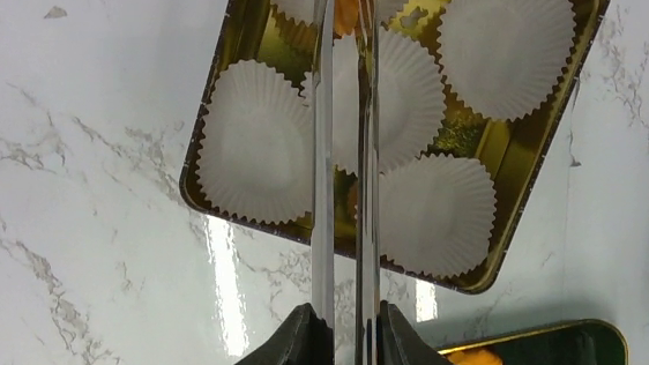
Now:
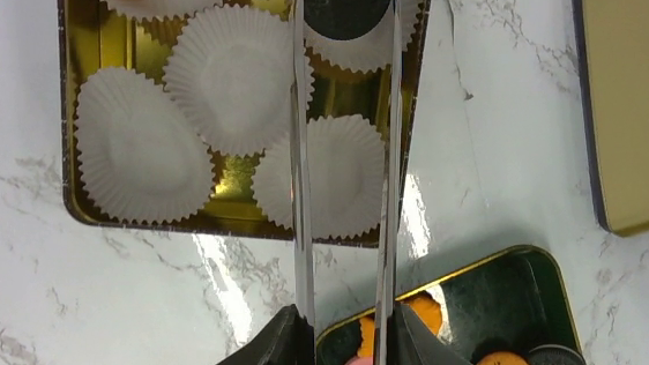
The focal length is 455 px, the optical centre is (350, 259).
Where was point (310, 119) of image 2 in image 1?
[430, 154]
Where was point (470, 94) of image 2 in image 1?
[577, 161]
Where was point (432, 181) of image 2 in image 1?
[520, 238]
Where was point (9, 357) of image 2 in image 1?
[61, 321]
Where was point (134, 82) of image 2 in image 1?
[270, 80]
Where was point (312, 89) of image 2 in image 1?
[440, 126]
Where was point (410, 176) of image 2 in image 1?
hidden
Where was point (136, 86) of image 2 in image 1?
[271, 84]
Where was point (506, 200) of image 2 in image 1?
[586, 271]
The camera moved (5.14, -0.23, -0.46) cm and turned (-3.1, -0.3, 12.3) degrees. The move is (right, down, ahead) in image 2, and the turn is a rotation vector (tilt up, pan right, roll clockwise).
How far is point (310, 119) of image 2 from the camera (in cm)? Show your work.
In image 1: (430, 154)
Lens distortion: small
With the camera's turn undone = (430, 154) rotated by (3.1, 0.3, -12.3) degrees = (406, 113)
Parallax in x = 406 - 310 = 96 px
Pixels from centre = 406 - 350 = 56 px
Depth = (focal length × move right - pixels from centre × move ahead) / parallax = (455 × 5.14 - 56 × (-0.46)) / 96 = (2338.7 - (-25.76)) / 96 = 2364.46 / 96 = 24.6 cm
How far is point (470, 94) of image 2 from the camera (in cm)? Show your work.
In image 1: (577, 161)
Lens distortion: small
With the camera's turn undone = (577, 161) rotated by (3.1, 0.3, -12.3) degrees = (554, 87)
Parallax in x = 554 - 470 = 84 px
Pixels from centre = 554 - 350 = 204 px
Depth = (focal length × move right - pixels from centre × move ahead) / parallax = (455 × 5.14 - 204 × (-0.46)) / 84 = (2338.7 - (-93.84)) / 84 = 2432.54 / 84 = 29.0 cm
